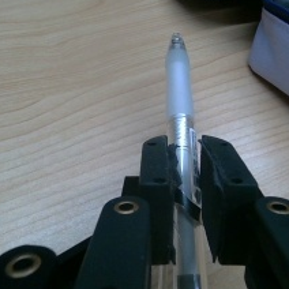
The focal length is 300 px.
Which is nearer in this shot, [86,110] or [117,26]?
[86,110]

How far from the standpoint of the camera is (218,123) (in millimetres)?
162

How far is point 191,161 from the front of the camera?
0.10 meters

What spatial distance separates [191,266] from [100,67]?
14.0cm

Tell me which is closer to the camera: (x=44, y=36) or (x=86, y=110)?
(x=86, y=110)

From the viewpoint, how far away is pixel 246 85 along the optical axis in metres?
0.18

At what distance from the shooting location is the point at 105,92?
0.17 m

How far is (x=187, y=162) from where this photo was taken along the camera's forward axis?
0.328 ft

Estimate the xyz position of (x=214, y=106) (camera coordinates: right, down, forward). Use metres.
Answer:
(0.041, -0.022, 0.170)

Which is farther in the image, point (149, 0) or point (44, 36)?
point (149, 0)

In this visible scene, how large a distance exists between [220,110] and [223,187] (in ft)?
0.33

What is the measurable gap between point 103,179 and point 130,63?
0.09 m

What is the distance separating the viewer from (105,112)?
6.55 inches

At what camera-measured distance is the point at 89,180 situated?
0.14 metres

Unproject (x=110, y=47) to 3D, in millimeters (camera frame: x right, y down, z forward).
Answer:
(-22, -66, 201)

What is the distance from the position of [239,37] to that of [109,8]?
10.1cm

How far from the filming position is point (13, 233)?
126 millimetres
